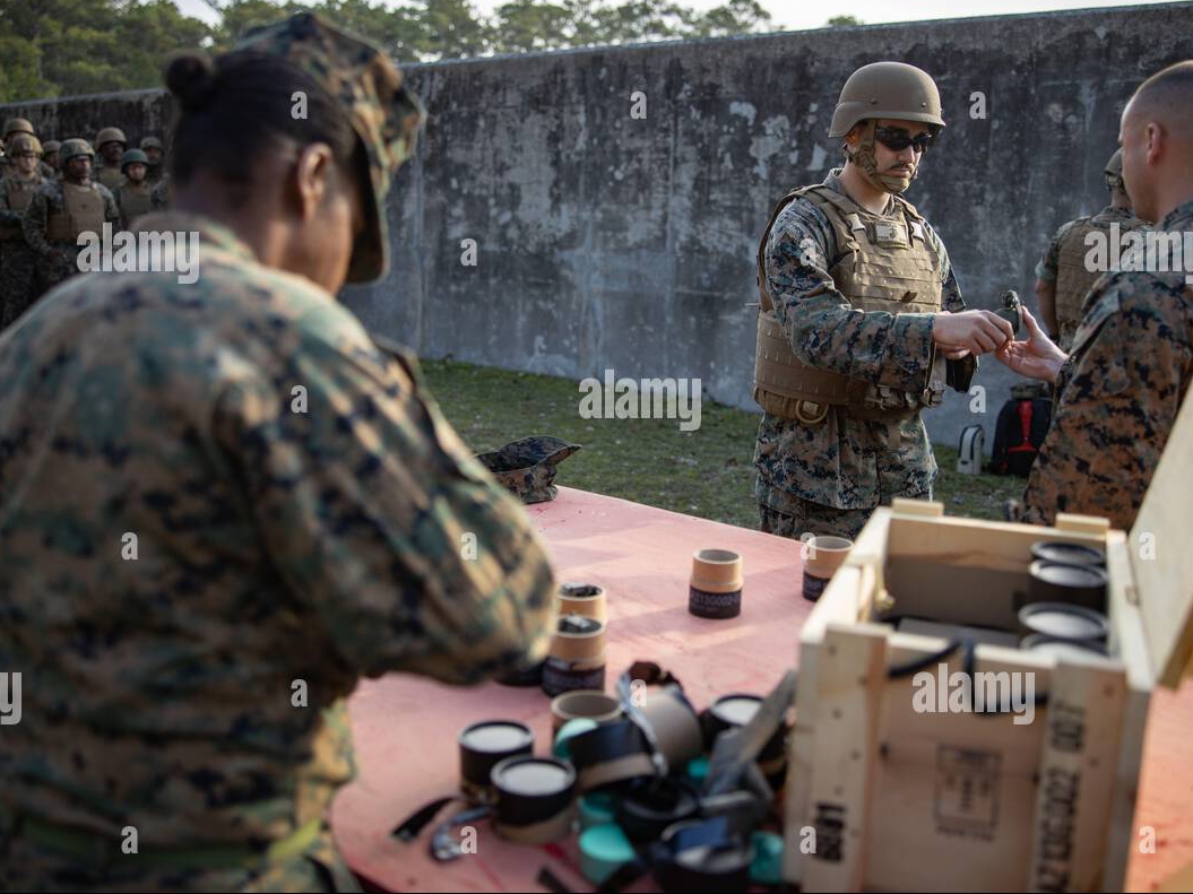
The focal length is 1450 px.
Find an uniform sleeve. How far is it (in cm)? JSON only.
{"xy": [386, 520], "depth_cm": 121.3}
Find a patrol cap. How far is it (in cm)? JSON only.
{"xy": [362, 109], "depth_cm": 141.7}
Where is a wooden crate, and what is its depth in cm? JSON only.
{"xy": [1089, 713], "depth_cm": 126.6}
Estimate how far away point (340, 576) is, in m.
1.204
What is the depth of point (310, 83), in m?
1.364
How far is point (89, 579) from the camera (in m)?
1.220
